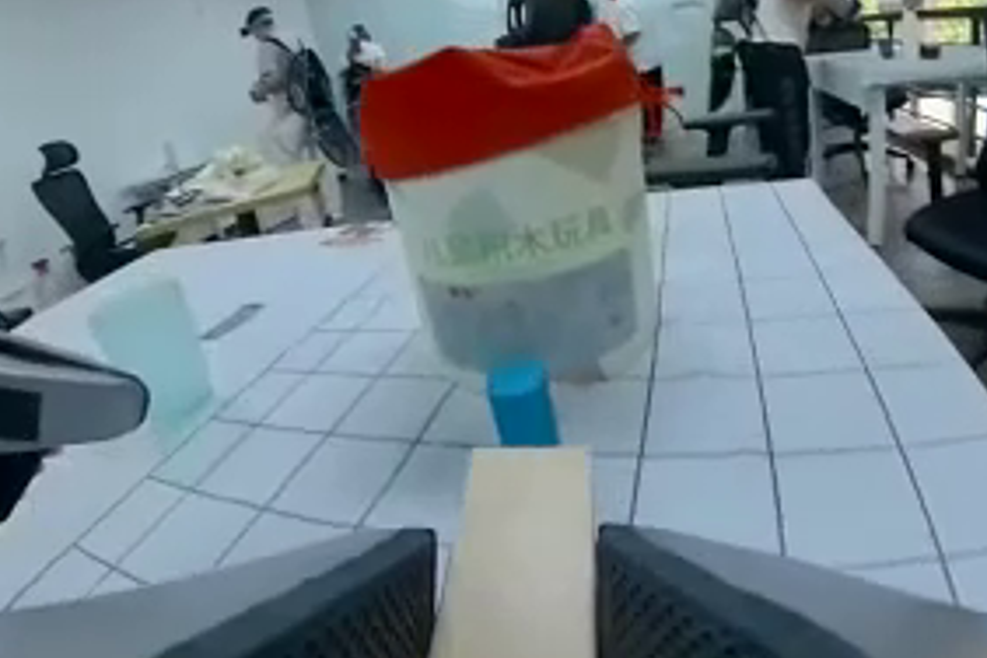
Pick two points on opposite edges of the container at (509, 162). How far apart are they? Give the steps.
Actual size ≈ 15.1 cm
Opposite edges: (400, 230), (642, 195)
Size in pixels = sqrt((642 - 400)^2 + (230 - 195)^2) = 245 px
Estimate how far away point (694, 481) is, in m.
0.243
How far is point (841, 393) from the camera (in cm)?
27.4
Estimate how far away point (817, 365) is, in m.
0.303
